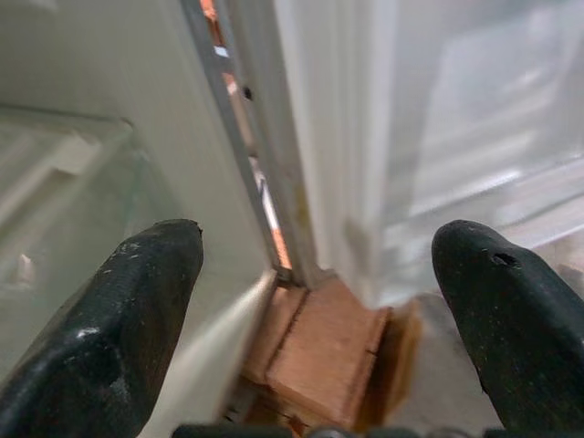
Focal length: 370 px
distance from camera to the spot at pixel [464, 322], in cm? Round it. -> 9
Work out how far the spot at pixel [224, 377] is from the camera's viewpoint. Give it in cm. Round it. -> 39
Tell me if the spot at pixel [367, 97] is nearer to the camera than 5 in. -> No.
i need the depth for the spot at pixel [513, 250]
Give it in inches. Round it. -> 3
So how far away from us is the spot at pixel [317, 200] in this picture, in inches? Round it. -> 13
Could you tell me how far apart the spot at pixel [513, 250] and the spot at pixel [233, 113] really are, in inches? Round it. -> 9
